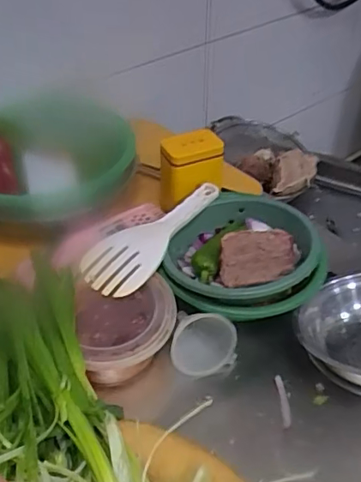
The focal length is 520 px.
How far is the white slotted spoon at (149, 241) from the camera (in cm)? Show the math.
Edge pixels: (79, 271), (219, 192)
Physical span across the view ≈ 22.1 cm
Span in the image = √((219 − 79)² + (271 − 192)²) = 161 px
Depth = focal length × physical span / span in the image = 520 × 22.1 / 161 = 71.4 cm
